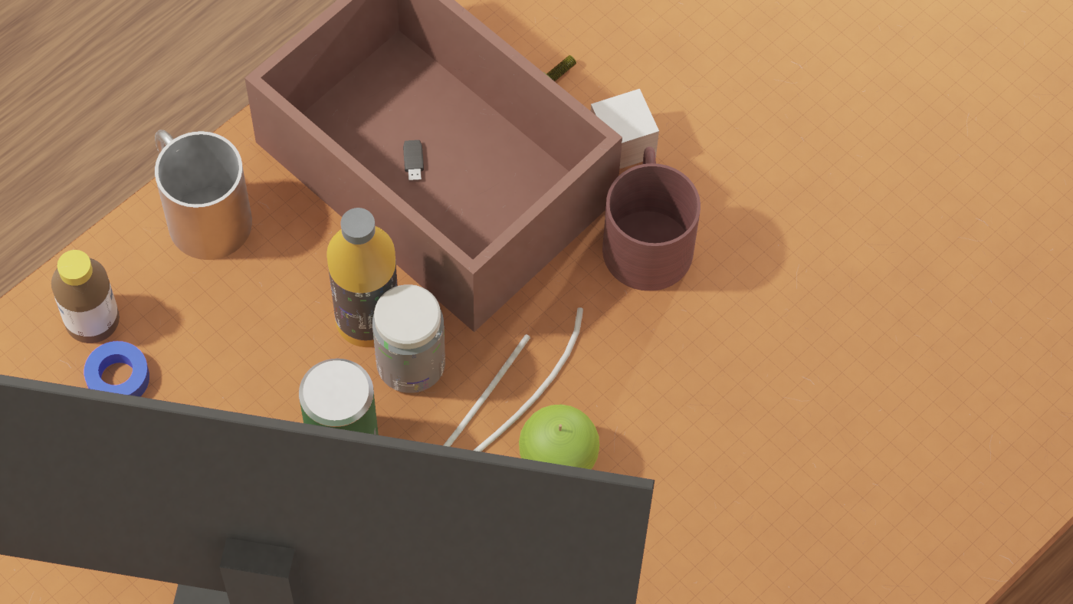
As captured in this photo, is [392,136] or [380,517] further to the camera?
[392,136]

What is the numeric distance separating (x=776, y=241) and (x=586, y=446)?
31.2 centimetres

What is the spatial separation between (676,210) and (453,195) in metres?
0.218

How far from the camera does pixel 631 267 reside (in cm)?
230.4

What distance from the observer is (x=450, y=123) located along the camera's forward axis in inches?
95.05

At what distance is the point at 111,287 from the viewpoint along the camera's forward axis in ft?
7.647

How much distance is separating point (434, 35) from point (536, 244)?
26.1 cm

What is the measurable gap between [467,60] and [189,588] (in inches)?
23.08

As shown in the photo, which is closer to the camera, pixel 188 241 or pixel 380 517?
pixel 380 517

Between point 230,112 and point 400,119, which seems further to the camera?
point 230,112

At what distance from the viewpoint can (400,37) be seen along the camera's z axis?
245.9 cm

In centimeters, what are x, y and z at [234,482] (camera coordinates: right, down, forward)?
(-22.4, 13.4, 181.5)

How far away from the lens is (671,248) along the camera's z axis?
7.437 ft

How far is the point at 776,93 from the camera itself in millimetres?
2439

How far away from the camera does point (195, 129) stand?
131.24 inches

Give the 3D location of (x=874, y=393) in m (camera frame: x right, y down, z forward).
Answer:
(0.318, 0.086, 2.293)

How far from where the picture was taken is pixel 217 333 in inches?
90.97
